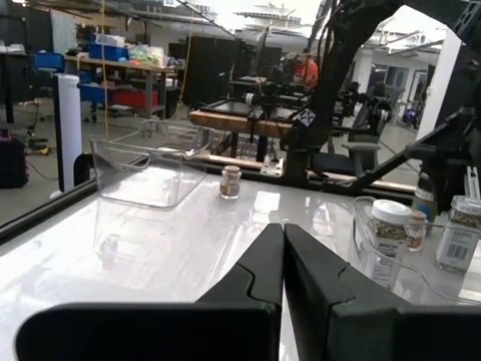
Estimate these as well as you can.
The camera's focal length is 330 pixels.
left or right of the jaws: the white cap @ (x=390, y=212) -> right
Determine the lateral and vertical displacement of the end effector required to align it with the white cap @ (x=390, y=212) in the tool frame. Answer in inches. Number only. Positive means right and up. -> 5.3, -3.7
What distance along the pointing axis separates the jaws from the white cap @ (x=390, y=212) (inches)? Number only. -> 8.8
